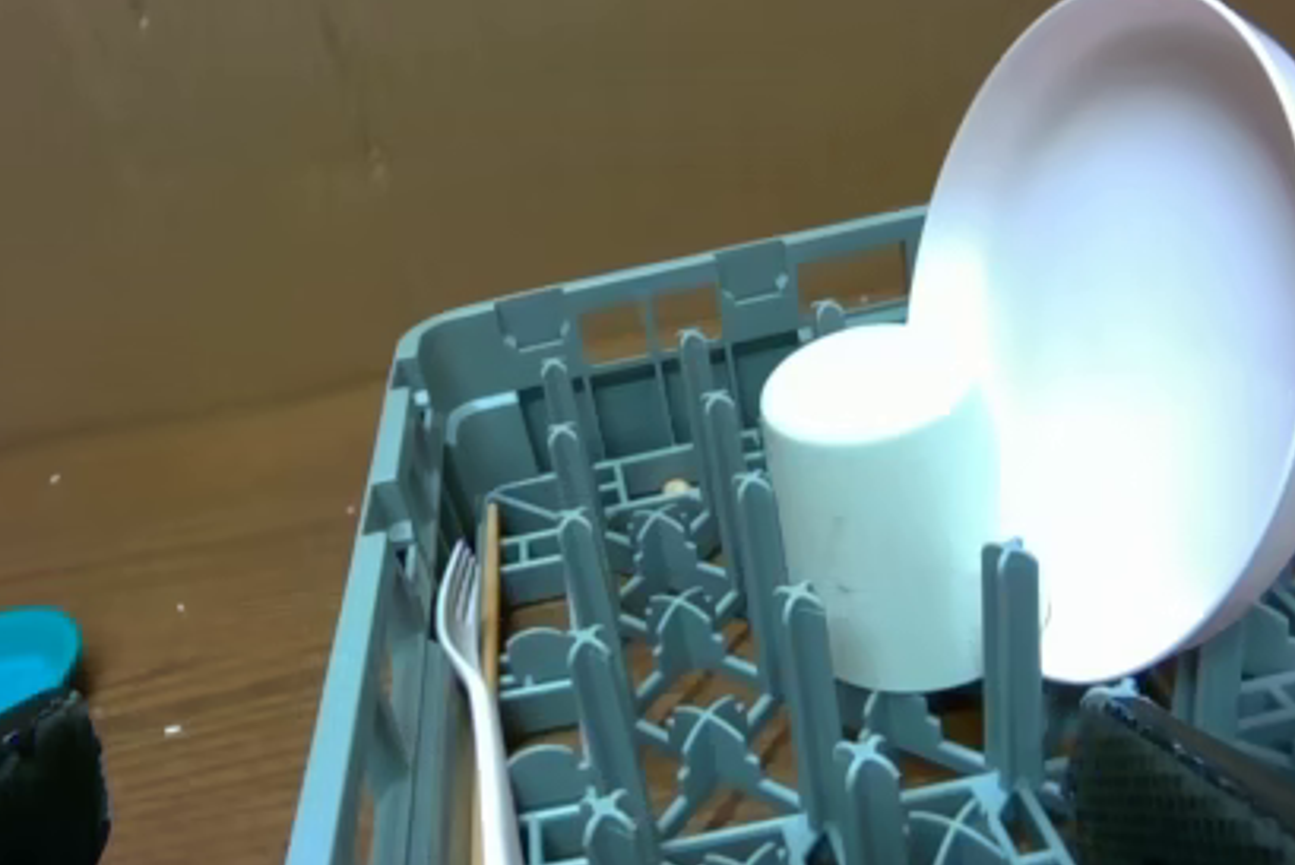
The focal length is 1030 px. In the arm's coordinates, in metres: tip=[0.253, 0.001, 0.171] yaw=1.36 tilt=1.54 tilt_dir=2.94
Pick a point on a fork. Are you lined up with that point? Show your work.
Fork: at (492, 787)
Where the gripper would land if it went straight down: below the image
Gap right in the image ≈ -0.057 m
Gap up in the image ≈ 0.133 m
Image right, in the arm's axes = (cos(yaw), sin(yaw)) = (cos(1.36), sin(1.36)) = (0.209, 0.978)
Image up, in the arm's axes = (-sin(yaw), cos(yaw)) = (-0.978, 0.209)
Move = gap right × image right + gap up × image up = -0.057 × (0.209, 0.978) + 0.133 × (-0.978, 0.209) = (-0.142, -0.028) m
Target = tip + move = (0.253, 0.001) + (-0.142, -0.028) = (0.111, -0.027) m
Distance to move = √((-0.142)² + (-0.028)²) = 0.145 m
Lined up (within 0.02 m)? 0.145 ≥ 0.02, so no
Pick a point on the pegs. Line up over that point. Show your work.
Pegs: at (1014, 635)
Where the gripper would land if it went straight down: below the image
Gap right in the image ≈ 0.083 m
Gap up in the image ≈ 0.127 m
Image right, in the arm's axes = (cos(yaw), sin(yaw)) = (cos(1.36), sin(1.36)) = (0.209, 0.978)
Image up, in the arm's axes = (-sin(yaw), cos(yaw)) = (-0.978, 0.209)
Move = gap right × image right + gap up × image up = 0.083 × (0.209, 0.978) + 0.127 × (-0.978, 0.209) = (-0.107, 0.108) m
Target = tip + move = (0.253, 0.001) + (-0.107, 0.108) = (0.146, 0.109) m
Distance to move = √((-0.107)² + 0.108²) = 0.152 m
Lined up before the move (within 0.02 m)? 0.152 ≥ 0.02, so no
